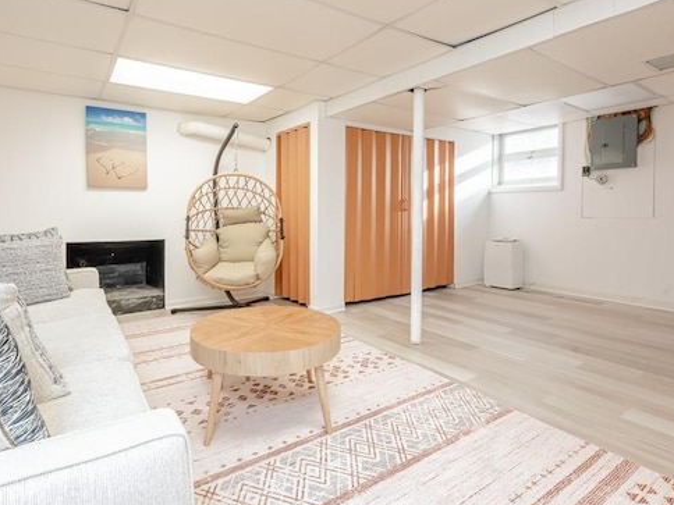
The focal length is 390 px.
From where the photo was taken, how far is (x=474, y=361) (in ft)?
9.52

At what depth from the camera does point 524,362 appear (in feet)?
9.50

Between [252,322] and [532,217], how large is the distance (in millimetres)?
4628

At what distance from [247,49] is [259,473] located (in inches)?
100

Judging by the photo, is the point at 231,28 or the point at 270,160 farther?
the point at 270,160

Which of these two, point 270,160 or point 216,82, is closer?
point 216,82

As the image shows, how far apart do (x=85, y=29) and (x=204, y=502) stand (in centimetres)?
268

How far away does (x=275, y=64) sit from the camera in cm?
293

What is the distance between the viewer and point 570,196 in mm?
5136

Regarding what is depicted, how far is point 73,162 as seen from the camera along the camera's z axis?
362 centimetres

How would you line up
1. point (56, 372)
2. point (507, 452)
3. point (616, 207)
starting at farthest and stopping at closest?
point (616, 207)
point (507, 452)
point (56, 372)

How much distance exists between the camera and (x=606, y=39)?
7.88 feet

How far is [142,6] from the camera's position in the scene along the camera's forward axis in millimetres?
2050

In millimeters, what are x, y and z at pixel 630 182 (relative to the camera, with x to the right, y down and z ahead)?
(3283, -799, 4664)

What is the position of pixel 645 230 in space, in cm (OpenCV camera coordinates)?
(337, -26, 459)

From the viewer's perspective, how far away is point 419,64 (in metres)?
3.05

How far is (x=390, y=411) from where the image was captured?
2.15m

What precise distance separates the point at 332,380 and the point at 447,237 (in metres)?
3.59

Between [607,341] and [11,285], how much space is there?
3947 millimetres

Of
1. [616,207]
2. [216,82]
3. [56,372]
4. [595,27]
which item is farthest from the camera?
[616,207]

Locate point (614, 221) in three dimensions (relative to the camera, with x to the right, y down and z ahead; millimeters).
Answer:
(3186, -368, 4786)

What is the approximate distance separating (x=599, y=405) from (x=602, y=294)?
3.14 m

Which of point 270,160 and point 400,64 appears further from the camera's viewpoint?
point 270,160
